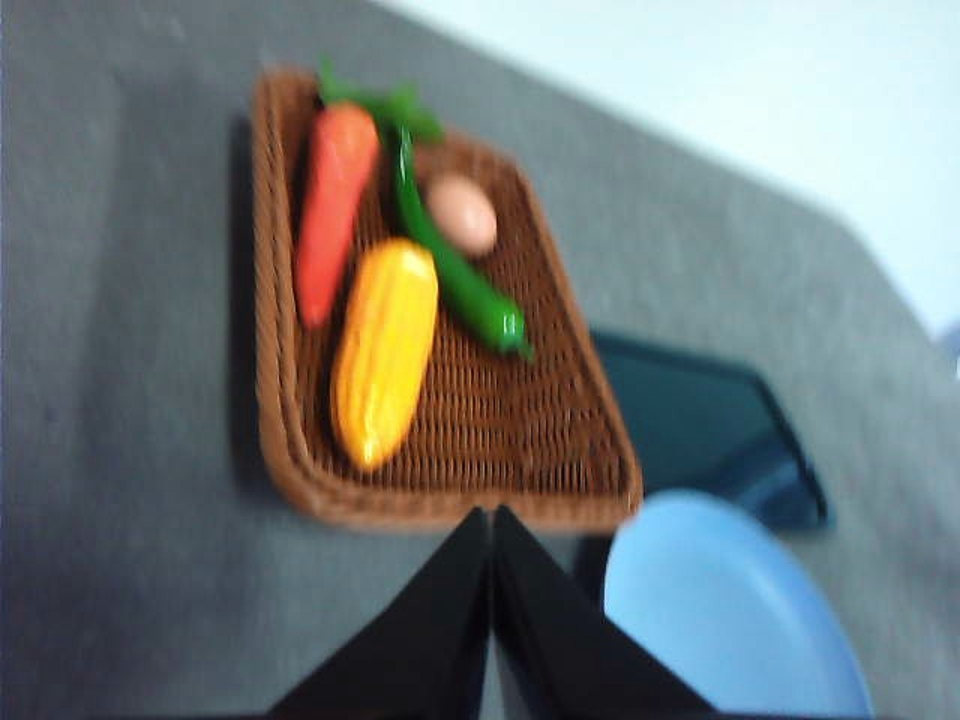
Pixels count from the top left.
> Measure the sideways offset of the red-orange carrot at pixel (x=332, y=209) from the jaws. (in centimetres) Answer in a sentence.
Taken left-right from the claw, the red-orange carrot at pixel (x=332, y=209) is located 8.8 cm to the left.
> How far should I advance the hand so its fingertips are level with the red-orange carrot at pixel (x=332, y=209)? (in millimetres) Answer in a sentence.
The forward offset of the red-orange carrot at pixel (x=332, y=209) from the gripper's fingertips along the approach axis is 274 mm.
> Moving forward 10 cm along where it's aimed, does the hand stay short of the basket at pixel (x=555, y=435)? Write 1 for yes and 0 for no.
1
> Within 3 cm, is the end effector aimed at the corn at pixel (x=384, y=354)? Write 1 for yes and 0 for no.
0
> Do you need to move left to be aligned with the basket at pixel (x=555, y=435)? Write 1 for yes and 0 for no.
0
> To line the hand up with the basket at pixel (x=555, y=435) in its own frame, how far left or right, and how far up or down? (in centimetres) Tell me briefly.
It's 3.6 cm to the right and 10.5 cm down.
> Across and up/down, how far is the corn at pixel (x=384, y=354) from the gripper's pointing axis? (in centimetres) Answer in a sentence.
Move the gripper 5.2 cm to the left and 4.0 cm down.
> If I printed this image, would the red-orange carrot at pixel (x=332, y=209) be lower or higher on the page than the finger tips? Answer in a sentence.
In the image, the red-orange carrot at pixel (x=332, y=209) appears higher than the finger tips.
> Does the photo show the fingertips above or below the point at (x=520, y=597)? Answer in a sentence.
The fingertips appear above the point at (x=520, y=597) in the photo.
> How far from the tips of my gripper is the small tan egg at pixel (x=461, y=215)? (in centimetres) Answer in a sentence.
The small tan egg at pixel (x=461, y=215) lies roughly 35.1 cm from the fingertips.
